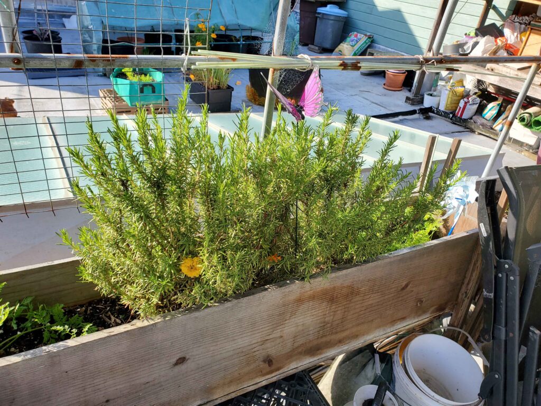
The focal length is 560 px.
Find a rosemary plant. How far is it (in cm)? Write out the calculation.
Pixel: (239, 206)
Edge pixels: (60, 233), (447, 187)
Size in the image = sqrt((447 - 60)^2 + (233 - 187)^2) = 390 px
True size ≈ 100.7 cm
Depth = focal length * true size / size in the image = 560 * 100.7 / 390 = 144.6 cm
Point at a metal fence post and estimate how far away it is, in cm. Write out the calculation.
Pixel: (511, 118)
Edge pixels: (483, 177), (537, 63)
Size in the image = sqrt((537 - 483)^2 + (177 - 63)^2) = 126 px
True size ≈ 47.0 cm
Depth = focal length * true size / size in the image = 560 * 47.0 / 126 = 208.9 cm
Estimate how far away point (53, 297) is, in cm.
161.5
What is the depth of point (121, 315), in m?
1.581
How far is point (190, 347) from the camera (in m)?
1.475
